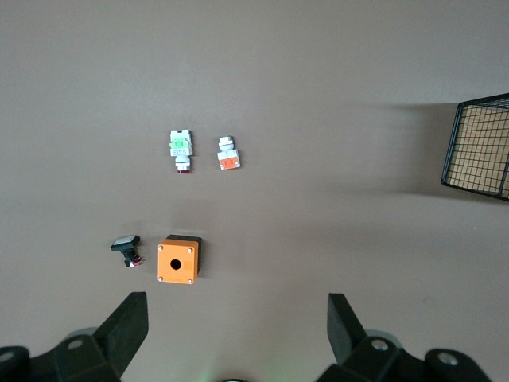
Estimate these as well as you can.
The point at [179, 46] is 0.00 m above the work surface.
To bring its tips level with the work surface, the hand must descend 0.46 m.
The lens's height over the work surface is 0.61 m.
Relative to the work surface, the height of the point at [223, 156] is 0.03 m.
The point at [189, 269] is 0.06 m above the work surface.
